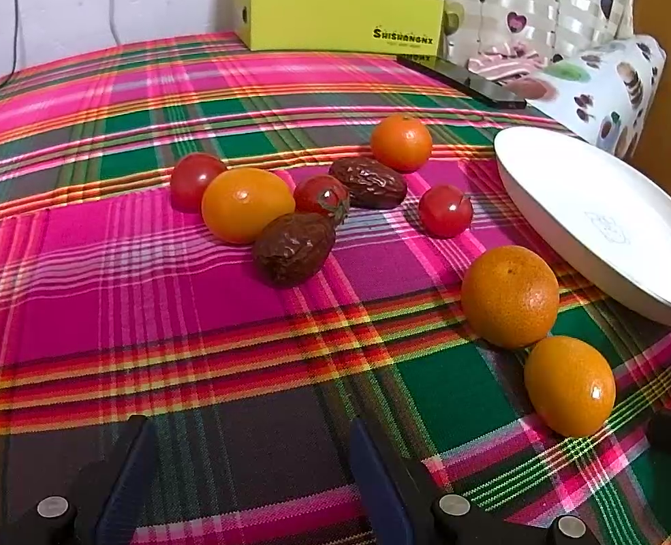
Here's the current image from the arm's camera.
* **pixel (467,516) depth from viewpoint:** 7 centimetres
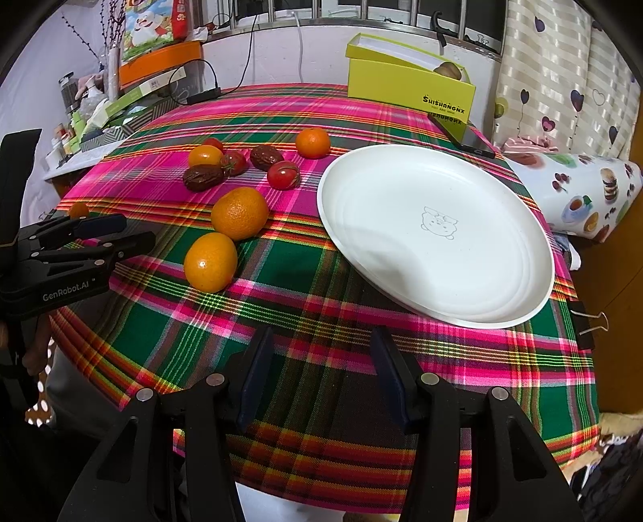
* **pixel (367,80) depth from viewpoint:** 40 centimetres
